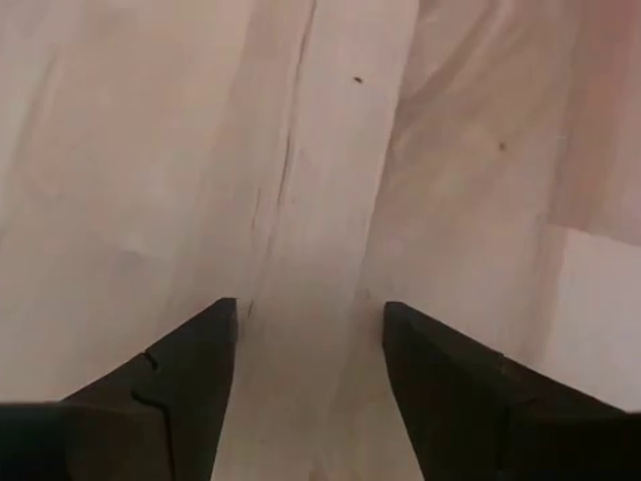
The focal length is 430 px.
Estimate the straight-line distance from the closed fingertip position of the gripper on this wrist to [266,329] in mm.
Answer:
13

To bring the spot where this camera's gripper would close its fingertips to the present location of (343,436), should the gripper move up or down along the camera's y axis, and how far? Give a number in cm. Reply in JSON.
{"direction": "down", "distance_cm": 2.9}

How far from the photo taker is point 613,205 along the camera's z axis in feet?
0.411

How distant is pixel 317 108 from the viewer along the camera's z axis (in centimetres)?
12.0

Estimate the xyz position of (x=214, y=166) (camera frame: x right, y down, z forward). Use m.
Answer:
(-0.029, -0.020, 0.115)

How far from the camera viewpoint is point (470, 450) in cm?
7.0

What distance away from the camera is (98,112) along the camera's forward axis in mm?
113

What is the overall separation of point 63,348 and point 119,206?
0.039 meters

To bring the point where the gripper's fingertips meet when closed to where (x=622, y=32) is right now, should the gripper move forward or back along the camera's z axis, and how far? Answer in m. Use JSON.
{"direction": "forward", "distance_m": 0.024}

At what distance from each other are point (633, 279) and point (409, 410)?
2.97 inches

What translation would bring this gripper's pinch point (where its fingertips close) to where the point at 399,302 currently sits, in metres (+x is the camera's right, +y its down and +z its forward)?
(0.021, -0.004, 0.002)

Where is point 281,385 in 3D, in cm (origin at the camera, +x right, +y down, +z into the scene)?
(-1.0, 3.7, 10.9)

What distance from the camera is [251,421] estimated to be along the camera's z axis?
107 millimetres

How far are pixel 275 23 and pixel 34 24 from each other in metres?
0.069

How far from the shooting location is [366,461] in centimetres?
10.8

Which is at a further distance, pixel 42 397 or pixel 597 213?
pixel 597 213

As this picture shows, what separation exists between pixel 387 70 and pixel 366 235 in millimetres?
47

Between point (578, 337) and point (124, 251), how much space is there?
4.73 inches

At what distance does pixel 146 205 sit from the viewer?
111 millimetres

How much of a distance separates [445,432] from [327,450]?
0.134 feet

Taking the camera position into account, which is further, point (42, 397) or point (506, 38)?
point (506, 38)

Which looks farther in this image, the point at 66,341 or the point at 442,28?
the point at 442,28

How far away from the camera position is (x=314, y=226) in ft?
0.379

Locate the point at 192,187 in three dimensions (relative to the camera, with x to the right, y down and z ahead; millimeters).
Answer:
(-34, -14, 113)

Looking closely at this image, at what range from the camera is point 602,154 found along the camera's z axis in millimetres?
127
